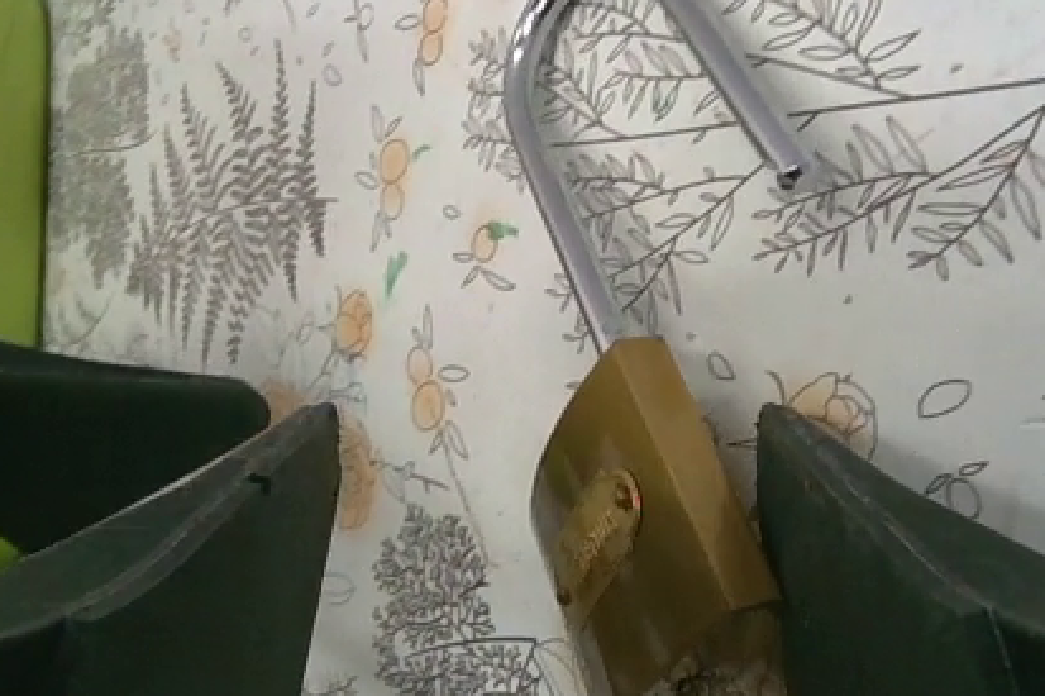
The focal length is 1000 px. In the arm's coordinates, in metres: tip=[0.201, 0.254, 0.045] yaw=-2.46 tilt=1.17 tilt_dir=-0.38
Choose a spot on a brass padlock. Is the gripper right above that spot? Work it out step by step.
Brass padlock: at (651, 553)
Spot straight below the gripper: (592, 430)
Error right in the picture ≈ 0.015 m
Error up in the picture ≈ -0.017 m
Picture right, in the arm's axes = (cos(yaw), sin(yaw)) = (cos(-2.46), sin(-2.46)) = (-0.777, -0.630)
Picture up, in the arm's axes = (-sin(yaw), cos(yaw)) = (0.630, -0.777)
Move = error right · picture right + error up · picture up = 0.015 · (-0.777, -0.630) + (-0.017) · (0.630, -0.777) = (-0.022, 0.004) m
Goal = tip + move = (0.201, 0.254) + (-0.022, 0.004) = (0.179, 0.258) m
Length of the move = √((-0.022)² + 0.004²) = 0.022 m
Lined up (within 0.02 m)? 0.022 ≥ 0.02, so no
